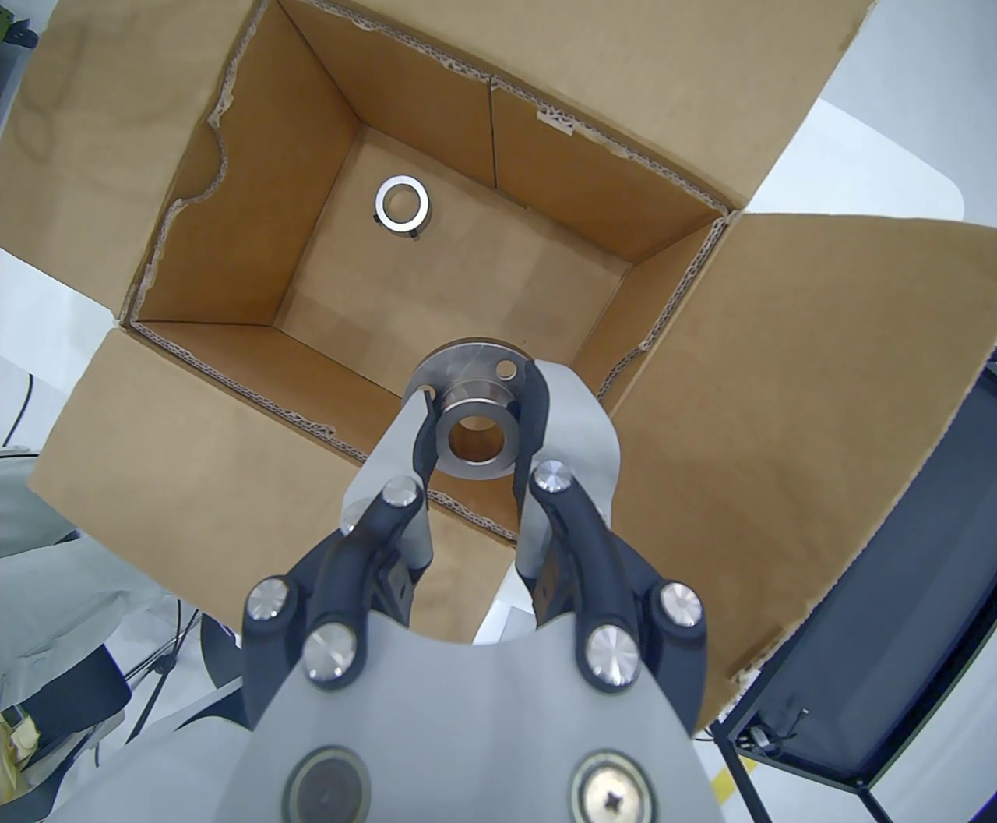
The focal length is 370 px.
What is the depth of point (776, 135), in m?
0.171
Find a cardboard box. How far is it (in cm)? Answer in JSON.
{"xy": [195, 161], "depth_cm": 22.0}
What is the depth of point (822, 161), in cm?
31.9
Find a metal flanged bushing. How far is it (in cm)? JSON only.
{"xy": [476, 381], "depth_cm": 12.8}
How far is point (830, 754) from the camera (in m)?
0.607
